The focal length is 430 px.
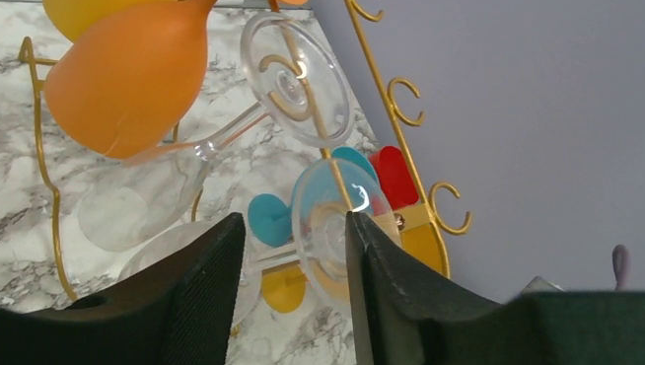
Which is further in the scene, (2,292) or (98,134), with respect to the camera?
(2,292)

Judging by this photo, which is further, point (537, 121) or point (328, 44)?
point (328, 44)

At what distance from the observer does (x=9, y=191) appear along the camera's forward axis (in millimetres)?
396

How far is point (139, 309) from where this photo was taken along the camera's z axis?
0.07 metres

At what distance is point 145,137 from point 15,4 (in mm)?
341

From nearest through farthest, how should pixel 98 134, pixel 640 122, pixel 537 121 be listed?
pixel 98 134 < pixel 640 122 < pixel 537 121

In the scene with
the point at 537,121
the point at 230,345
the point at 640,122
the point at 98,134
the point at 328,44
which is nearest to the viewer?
the point at 98,134

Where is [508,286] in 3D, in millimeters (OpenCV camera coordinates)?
(345, 193, 804)

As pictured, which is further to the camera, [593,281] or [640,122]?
[593,281]

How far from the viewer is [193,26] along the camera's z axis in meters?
0.24

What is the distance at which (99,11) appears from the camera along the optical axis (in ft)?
0.88

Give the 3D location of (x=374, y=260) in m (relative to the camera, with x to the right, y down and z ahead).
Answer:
(0.012, 0.018, 0.099)

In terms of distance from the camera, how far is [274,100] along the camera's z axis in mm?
182

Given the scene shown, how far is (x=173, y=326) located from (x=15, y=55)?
0.50 metres

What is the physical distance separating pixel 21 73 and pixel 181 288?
0.48 meters

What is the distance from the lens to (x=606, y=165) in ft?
2.14

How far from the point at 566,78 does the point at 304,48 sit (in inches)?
23.38

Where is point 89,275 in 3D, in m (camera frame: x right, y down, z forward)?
(-0.232, 0.093, 0.421)

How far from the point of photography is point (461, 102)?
2.500 feet

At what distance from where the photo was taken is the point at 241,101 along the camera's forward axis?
636 millimetres

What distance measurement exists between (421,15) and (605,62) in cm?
30.2

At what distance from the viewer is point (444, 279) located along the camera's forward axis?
0.09 metres

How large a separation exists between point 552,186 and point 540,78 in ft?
0.59
